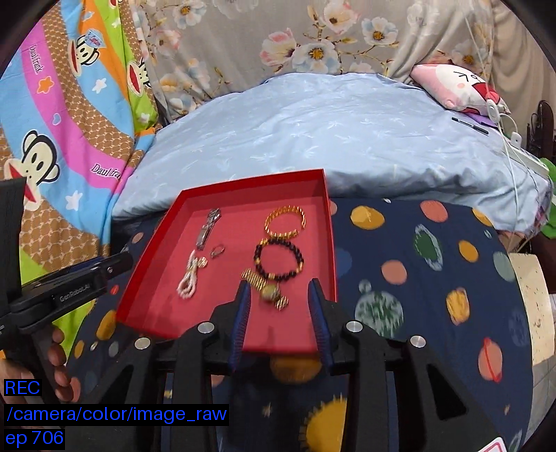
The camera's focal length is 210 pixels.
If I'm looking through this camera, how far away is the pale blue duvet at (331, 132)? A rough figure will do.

Its depth is about 16in.

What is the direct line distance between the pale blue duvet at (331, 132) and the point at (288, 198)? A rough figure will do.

approx 8in

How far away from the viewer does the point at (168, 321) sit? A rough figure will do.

Its depth is about 9in.

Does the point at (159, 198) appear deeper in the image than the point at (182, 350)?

yes

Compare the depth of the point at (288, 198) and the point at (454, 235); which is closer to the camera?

The point at (454, 235).

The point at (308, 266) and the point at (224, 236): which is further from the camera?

That's the point at (224, 236).

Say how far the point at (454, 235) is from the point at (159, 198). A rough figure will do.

roughly 20in

